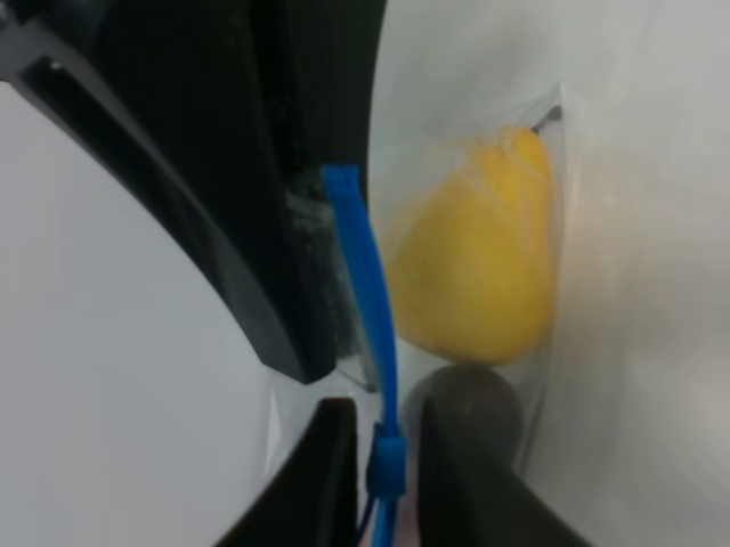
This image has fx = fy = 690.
- How far does the camera sit from the zip strip @ (367, 286)?
- 11.2 centimeters
- Estimate depth: the blue slider @ (386, 464).
- 11.9 centimeters
- How long would a straight line from the zip strip @ (367, 286) to the yellow fruit @ (478, 275) be?
- 10.3 centimeters
- I'd like the distance from the camera to the yellow fruit @ (478, 275).
- 21.0 centimeters
- The point at (391, 365) closer than the point at (19, 328)?
- yes
- Tell me the distance from the viewpoint to the point at (704, 482).
- 21.4 centimeters
